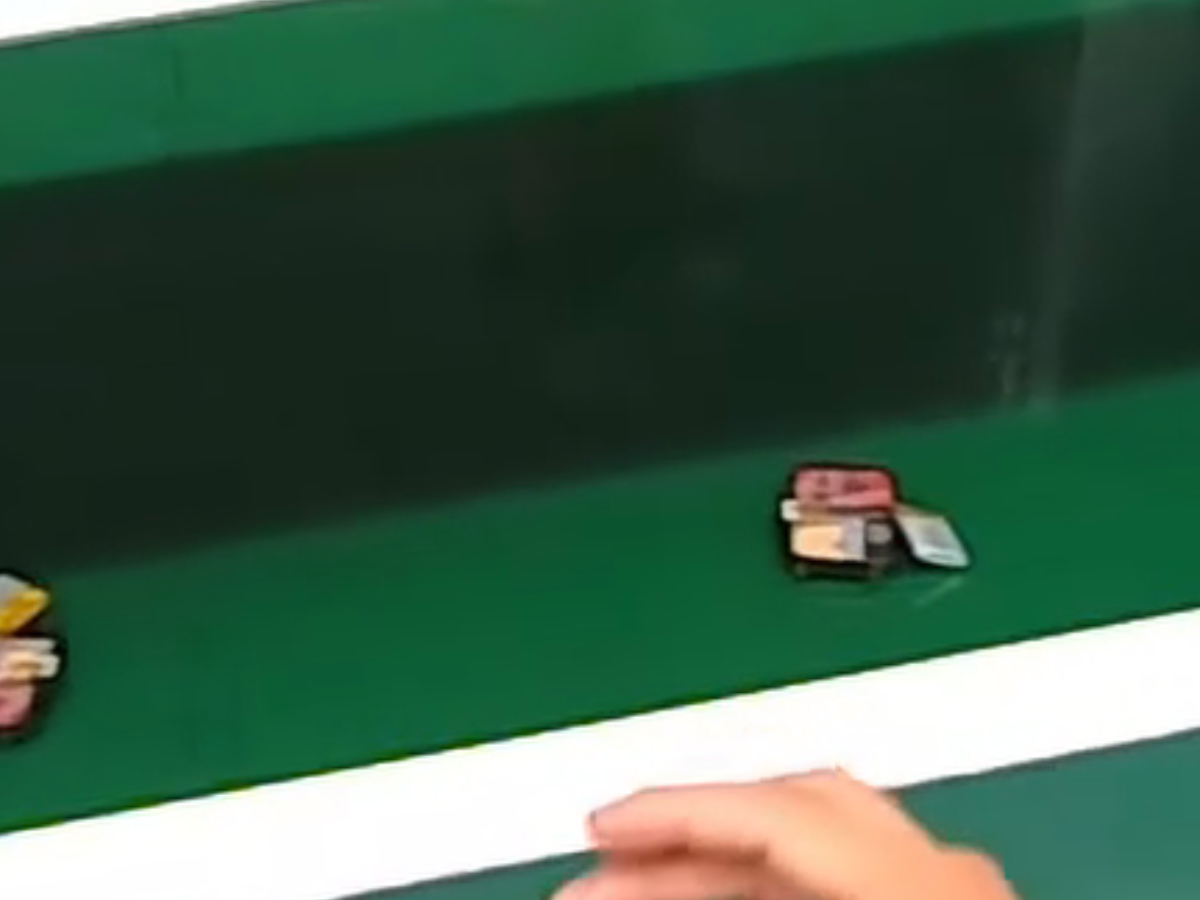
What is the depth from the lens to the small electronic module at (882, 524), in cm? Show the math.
Edge pixels: (779, 544), (966, 545)
True size across the view ~ 6.1 cm
Size in the image = sqrt((966 - 779)**2 + (545 - 544)**2) = 187 px
Focal length ~ 1960 px
Distance from the camera = focal length * true size / size in the image = 1960 * 6.1 / 187 = 63.9 cm
